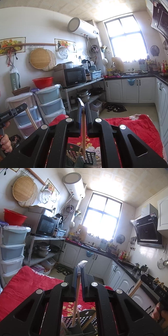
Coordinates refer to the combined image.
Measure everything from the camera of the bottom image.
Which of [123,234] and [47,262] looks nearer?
[47,262]

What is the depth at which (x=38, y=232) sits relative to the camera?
2.679 feet

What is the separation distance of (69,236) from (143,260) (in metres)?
2.10

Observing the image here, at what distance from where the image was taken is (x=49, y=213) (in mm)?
891

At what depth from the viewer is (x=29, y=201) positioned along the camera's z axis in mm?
748

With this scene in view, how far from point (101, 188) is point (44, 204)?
1.96m

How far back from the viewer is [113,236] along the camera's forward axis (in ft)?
7.75

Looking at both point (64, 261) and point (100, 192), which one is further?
point (100, 192)

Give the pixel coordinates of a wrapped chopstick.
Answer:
(76, 298)

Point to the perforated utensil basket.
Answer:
(88,320)

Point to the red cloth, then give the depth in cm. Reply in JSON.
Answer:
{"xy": [26, 284], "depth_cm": 35.5}

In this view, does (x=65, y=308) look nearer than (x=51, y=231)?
Yes

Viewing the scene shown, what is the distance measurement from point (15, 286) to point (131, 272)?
4.071 ft

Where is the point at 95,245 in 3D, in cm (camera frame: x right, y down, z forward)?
(34.2, -19.8, 236.5)

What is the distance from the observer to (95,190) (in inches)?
84.47

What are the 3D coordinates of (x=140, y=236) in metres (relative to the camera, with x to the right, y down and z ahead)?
(1.312, -0.350, 1.481)

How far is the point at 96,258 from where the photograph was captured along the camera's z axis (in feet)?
6.27

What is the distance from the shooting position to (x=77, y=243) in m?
1.90

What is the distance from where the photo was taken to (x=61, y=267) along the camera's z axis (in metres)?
1.99

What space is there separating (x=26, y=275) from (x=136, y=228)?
6.930 feet
